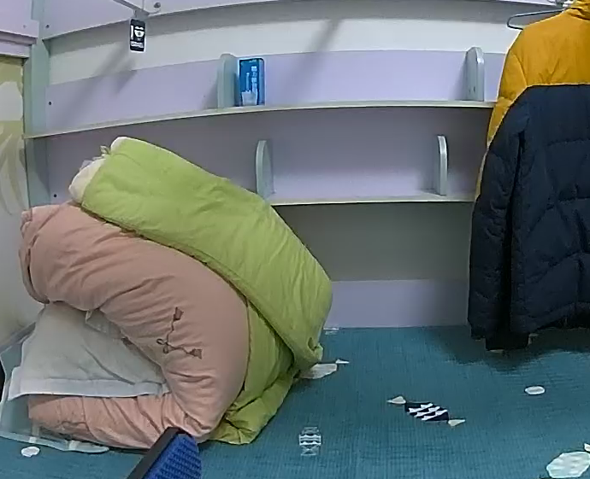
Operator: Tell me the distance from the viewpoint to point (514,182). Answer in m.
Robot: 1.032 meters.
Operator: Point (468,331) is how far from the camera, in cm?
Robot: 139.1 centimeters.
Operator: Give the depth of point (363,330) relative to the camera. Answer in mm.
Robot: 1488 millimeters.
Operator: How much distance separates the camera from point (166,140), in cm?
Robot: 144.9 centimeters.
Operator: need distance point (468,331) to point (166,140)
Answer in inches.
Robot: 39.7 inches.
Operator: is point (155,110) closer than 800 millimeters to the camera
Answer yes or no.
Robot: No.
